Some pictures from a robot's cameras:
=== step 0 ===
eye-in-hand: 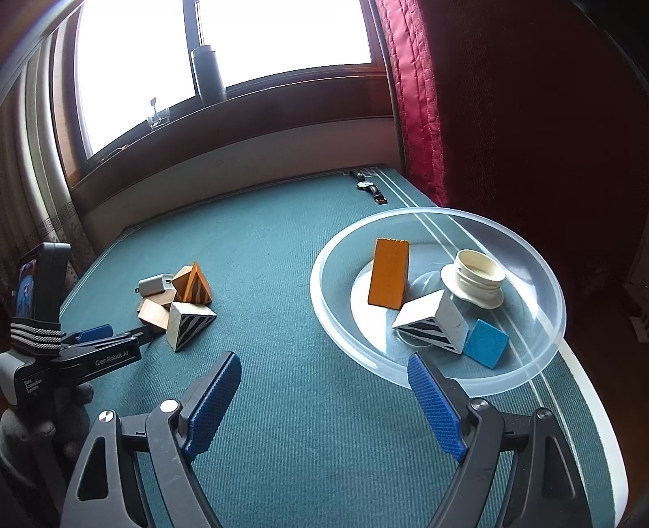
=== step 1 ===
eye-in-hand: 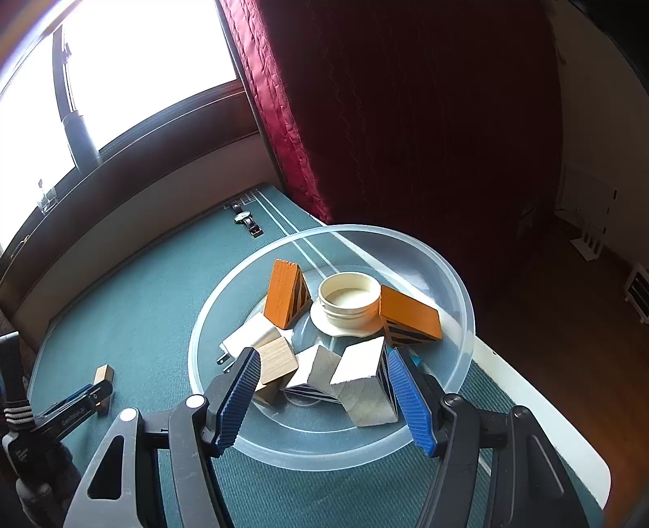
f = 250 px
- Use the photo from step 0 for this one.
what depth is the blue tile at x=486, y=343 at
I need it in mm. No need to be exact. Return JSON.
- {"answer_mm": 152}
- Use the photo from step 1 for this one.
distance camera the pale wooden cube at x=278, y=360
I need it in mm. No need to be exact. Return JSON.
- {"answer_mm": 171}
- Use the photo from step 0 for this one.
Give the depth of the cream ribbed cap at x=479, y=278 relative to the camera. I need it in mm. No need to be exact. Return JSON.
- {"answer_mm": 176}
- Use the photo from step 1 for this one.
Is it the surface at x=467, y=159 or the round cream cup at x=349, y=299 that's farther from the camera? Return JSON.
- {"answer": "surface at x=467, y=159"}
